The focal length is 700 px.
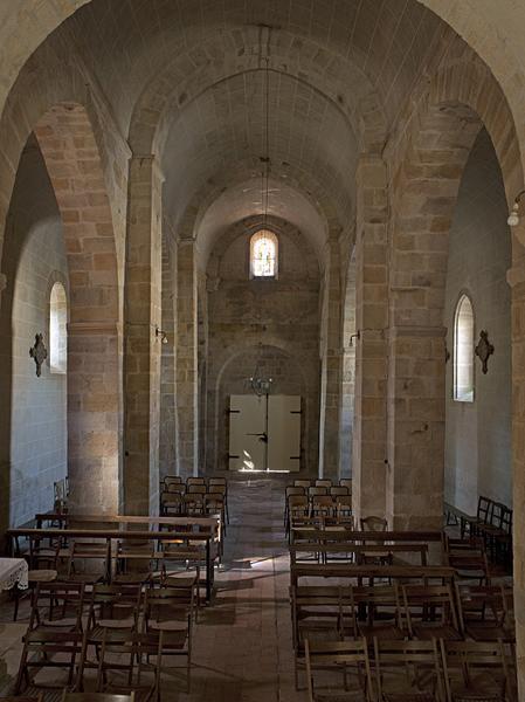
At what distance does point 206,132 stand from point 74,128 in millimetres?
6096

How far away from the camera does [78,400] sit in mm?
10102

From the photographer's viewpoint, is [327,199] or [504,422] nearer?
[504,422]

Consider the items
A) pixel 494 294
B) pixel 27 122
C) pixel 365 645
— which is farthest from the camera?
pixel 494 294

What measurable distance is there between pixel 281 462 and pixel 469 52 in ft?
57.2

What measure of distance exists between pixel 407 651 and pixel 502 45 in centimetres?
473

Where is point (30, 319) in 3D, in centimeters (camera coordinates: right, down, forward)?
(-416, -56, 1254)

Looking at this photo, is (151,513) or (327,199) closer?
(151,513)

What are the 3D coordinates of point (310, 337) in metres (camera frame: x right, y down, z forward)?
(1.55, -0.44, 22.59)

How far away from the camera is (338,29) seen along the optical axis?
9.86 metres

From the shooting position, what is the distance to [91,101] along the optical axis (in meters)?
8.50

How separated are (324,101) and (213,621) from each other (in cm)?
888

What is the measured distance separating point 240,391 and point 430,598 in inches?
641

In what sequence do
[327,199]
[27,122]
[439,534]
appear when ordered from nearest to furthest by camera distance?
[27,122]
[439,534]
[327,199]

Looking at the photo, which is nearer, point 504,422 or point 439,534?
point 439,534

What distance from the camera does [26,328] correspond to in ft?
40.3

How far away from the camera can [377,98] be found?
10523 millimetres

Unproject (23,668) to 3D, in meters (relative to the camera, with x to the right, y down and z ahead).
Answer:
(-1.88, 2.50, 5.50)

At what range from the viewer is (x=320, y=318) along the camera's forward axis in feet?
72.0

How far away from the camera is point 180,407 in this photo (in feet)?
58.9

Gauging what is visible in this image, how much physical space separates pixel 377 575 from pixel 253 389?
15912mm

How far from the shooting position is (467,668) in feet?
18.1

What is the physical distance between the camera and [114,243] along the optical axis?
394 inches
